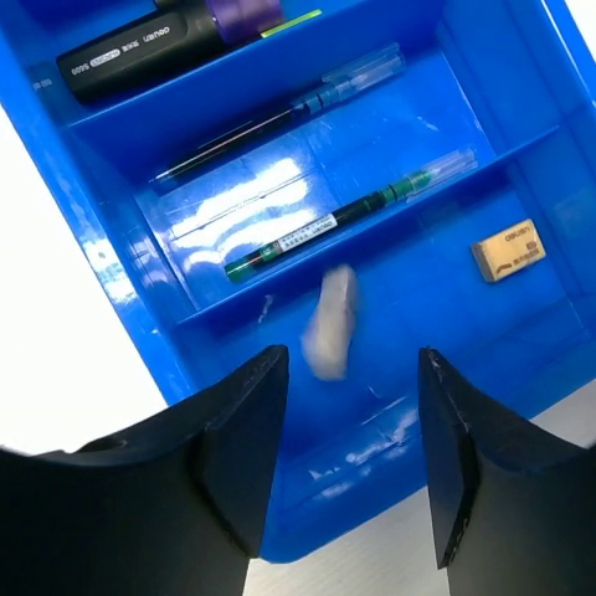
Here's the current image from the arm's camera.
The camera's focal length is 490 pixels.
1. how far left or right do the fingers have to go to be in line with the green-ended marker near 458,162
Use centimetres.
About 5.1cm right, I think.
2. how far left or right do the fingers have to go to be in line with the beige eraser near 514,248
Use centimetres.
About 8.0cm right, I think.
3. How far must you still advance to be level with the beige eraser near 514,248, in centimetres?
About 9.9cm, forward only.
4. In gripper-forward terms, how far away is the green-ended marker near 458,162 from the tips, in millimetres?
135mm more.
